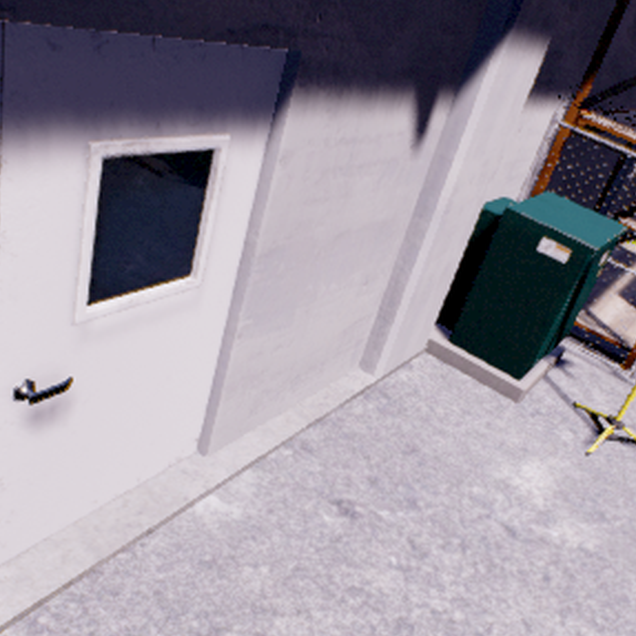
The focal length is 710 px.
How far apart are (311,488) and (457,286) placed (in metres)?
3.11

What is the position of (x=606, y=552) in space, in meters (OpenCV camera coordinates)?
(2.13, 1.74, 4.91)

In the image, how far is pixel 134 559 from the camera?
3.79m

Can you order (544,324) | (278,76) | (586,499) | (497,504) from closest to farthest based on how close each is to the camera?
(278,76) → (497,504) → (586,499) → (544,324)

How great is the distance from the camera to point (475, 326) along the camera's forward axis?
673 cm

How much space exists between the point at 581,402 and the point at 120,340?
16.6 feet

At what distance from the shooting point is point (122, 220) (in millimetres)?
3189

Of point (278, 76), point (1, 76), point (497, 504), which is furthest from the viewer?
point (497, 504)

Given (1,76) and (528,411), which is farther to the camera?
(528,411)

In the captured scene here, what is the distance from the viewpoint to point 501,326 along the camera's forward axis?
6.58 metres

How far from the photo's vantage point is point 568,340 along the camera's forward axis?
829cm

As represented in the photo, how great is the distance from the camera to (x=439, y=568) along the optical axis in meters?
4.33

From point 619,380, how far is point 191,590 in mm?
5743

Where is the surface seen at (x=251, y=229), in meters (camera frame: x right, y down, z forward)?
(-0.34, -0.45, 3.95)

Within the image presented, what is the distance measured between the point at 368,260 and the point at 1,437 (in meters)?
2.97

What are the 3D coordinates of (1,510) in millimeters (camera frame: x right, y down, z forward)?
(-1474, 921, 3318)

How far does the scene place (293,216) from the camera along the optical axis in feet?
13.6

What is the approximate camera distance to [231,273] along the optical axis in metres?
4.03

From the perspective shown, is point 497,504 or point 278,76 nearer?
point 278,76

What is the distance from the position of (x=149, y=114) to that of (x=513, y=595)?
3444 millimetres

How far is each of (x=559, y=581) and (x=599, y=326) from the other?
452 centimetres

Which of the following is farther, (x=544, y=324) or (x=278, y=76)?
(x=544, y=324)

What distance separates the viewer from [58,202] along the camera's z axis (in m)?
2.83
